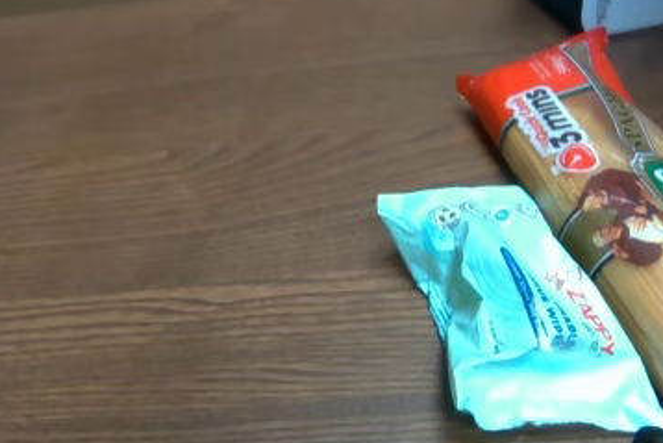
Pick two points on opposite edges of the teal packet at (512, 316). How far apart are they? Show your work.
Physical size ≈ 6.7 cm
Endpoints: (446, 343), (594, 284)
Apparent size = √((594 − 446)² + (343 − 284)²) = 159 px
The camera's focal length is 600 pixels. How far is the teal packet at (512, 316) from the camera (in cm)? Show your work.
Depth = focal length × physical size ÷ apparent size = 600 × 6.7 ÷ 159 = 25.3 cm
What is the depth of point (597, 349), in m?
0.23
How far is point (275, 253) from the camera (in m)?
0.32
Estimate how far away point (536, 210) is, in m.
0.28
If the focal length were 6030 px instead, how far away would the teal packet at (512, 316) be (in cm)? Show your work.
Depth = focal length × physical size ÷ apparent size = 6030 × 6.7 ÷ 159 = 254.1 cm
